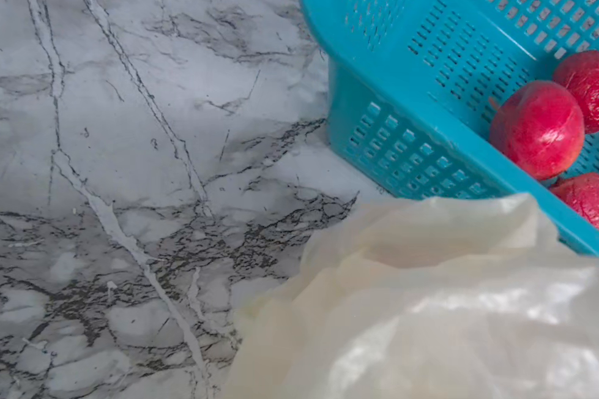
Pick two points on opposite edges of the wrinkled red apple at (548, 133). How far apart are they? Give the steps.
True span ≈ 5.5 cm
Edges: (508, 99), (576, 157)
Span in pixels = √((576 - 508)² + (157 - 99)²) = 89 px
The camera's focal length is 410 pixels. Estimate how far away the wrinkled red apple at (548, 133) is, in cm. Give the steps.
Distance from the camera = focal length · true span / span in pixels = 410 · 5.5 / 89 = 25.3 cm
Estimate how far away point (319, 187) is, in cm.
25.5
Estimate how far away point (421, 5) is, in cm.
33.2
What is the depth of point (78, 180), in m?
0.21
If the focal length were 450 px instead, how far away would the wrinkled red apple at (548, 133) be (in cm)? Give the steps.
Distance from the camera = focal length · true span / span in pixels = 450 · 5.5 / 89 = 27.8 cm
